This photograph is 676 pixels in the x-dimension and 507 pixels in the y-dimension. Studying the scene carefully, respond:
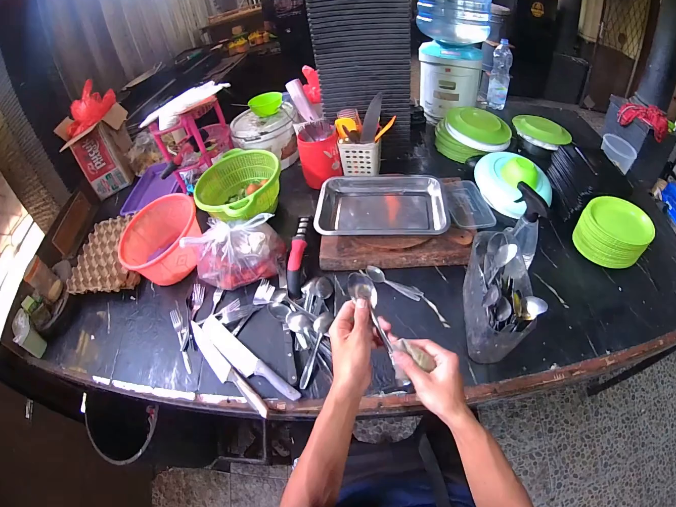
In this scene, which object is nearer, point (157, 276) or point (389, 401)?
point (389, 401)

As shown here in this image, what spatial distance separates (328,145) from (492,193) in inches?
18.38

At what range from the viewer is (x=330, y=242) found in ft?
2.42

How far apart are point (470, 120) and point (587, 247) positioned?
0.55m

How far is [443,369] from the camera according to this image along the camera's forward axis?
0.39 m

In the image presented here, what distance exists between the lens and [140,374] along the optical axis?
59.8cm

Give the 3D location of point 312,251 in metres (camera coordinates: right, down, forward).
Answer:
(-0.062, -0.006, 0.737)

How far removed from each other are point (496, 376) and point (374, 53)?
2.714 ft

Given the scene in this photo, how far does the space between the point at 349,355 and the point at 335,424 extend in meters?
0.10

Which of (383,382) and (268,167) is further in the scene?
(268,167)

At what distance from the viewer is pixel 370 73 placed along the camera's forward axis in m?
0.74

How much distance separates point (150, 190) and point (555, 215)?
1.45 metres

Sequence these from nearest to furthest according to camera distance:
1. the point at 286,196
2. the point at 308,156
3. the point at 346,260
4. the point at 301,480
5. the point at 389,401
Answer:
1. the point at 301,480
2. the point at 389,401
3. the point at 346,260
4. the point at 308,156
5. the point at 286,196

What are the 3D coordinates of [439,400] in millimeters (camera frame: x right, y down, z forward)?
(131, 198, 366)

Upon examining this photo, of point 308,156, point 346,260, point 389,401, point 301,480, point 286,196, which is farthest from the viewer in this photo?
point 286,196

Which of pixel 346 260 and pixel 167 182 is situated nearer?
pixel 346 260

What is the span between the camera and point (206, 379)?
1.914ft

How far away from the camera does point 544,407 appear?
3.579 feet

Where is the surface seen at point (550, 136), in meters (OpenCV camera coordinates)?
(0.721, -0.418, 0.831)

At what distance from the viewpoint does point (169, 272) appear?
707mm

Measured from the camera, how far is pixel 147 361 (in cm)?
61.7

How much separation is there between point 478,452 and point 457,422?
2.43 inches

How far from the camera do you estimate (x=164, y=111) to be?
73.4 cm
